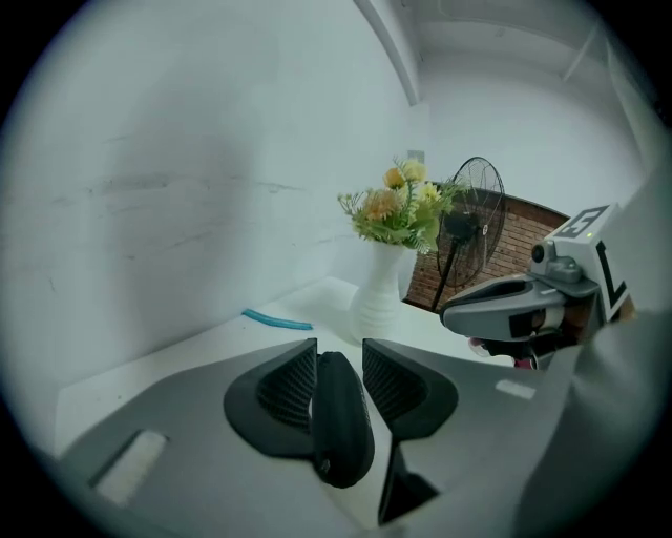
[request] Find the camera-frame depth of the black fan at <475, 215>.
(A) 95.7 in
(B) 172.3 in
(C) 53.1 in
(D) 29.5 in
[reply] (D) 29.5 in
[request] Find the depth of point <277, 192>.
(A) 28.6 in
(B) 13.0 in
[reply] (B) 13.0 in
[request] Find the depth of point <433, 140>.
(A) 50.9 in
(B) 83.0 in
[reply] (A) 50.9 in
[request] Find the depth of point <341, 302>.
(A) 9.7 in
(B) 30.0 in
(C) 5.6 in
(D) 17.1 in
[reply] (D) 17.1 in
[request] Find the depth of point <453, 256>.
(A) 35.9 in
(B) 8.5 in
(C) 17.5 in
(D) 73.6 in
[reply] (A) 35.9 in
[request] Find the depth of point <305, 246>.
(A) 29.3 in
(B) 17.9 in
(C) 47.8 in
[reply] (B) 17.9 in
